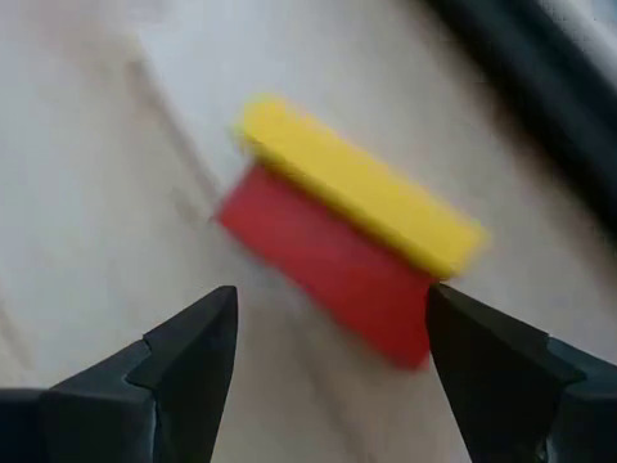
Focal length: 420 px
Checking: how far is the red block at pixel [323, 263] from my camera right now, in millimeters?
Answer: 123 mm
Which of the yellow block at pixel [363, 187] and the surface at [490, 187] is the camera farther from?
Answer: the surface at [490, 187]
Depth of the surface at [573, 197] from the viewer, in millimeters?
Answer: 133 mm
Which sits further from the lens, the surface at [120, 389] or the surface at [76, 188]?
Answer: the surface at [76, 188]
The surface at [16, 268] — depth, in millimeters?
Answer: 150 mm
